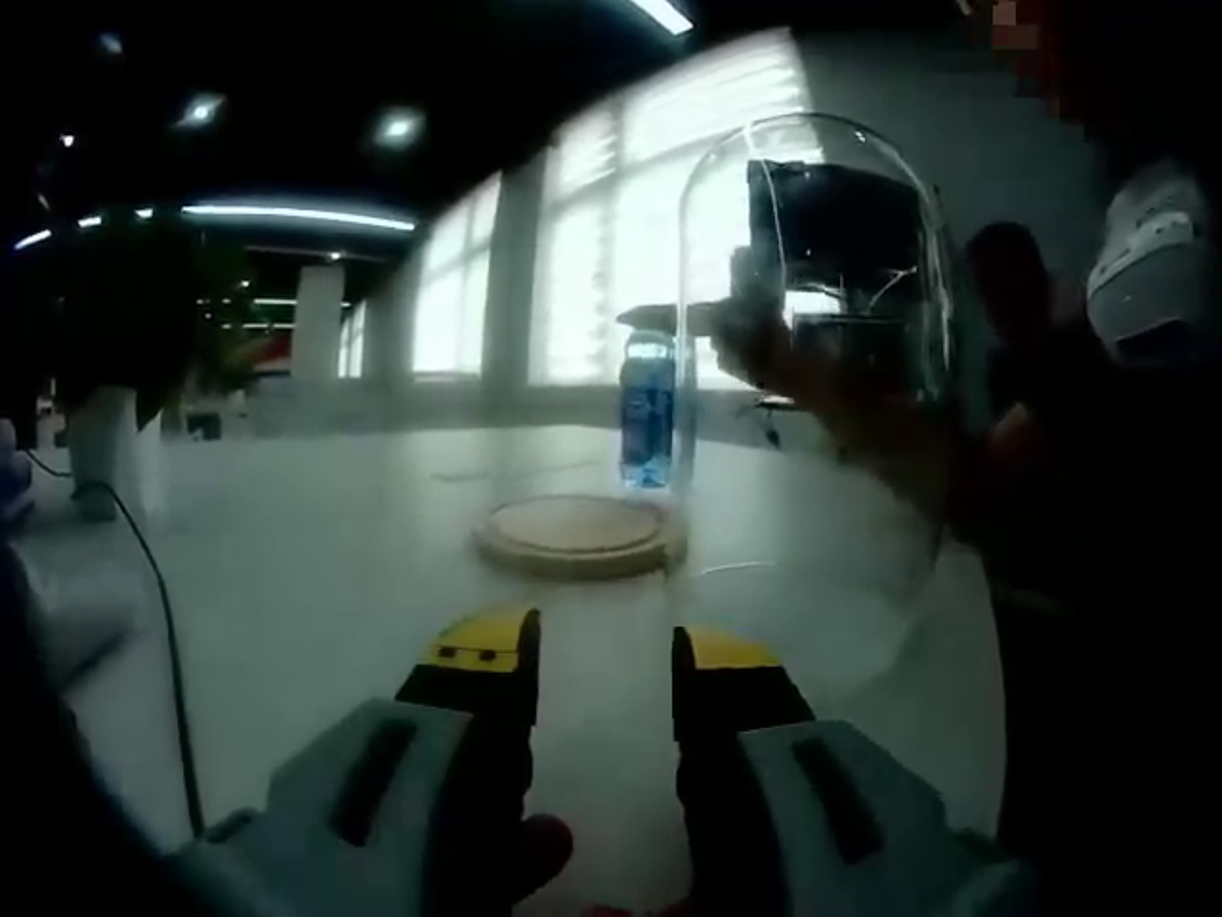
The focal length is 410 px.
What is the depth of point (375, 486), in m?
0.458
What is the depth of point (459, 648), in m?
0.087
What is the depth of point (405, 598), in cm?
20.3
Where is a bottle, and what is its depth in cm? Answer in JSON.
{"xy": [646, 373], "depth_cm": 45.8}
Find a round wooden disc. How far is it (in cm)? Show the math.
Pixel: (554, 535)
Edge pixels: (476, 536), (673, 536)
Size in the image = 673 - 476 = 197 px
True size ≈ 15.2 cm
Depth = focal length × true size / size in the image = 410 × 15.2 / 197 = 31.6 cm
